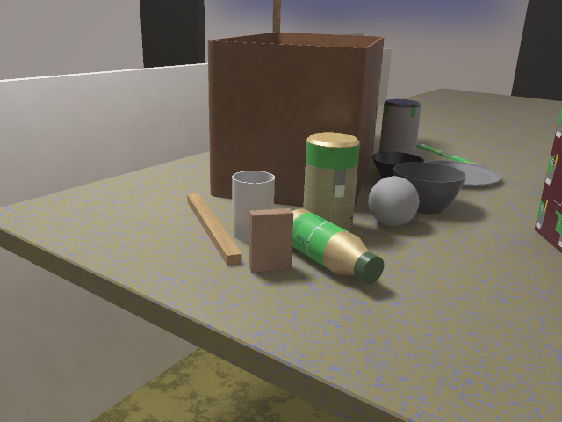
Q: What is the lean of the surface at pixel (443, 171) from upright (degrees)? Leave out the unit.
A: 12
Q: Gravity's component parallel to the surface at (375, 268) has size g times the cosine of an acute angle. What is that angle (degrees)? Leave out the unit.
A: 0
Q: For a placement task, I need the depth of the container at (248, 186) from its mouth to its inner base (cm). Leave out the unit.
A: 7
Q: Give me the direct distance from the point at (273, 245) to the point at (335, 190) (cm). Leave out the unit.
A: 13
